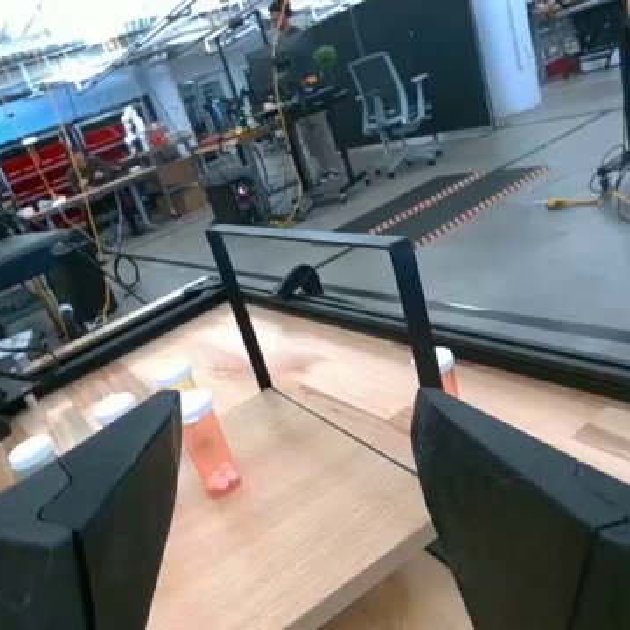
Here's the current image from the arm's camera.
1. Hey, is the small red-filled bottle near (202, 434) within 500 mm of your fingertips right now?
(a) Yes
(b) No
a
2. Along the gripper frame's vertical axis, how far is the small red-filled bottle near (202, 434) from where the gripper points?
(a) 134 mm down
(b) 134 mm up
a
